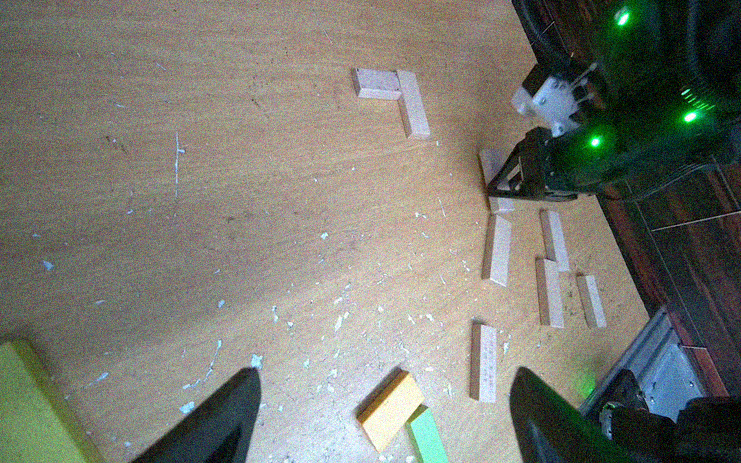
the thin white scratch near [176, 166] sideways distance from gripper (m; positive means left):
+0.173
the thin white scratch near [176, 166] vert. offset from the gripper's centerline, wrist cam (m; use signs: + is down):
-0.037
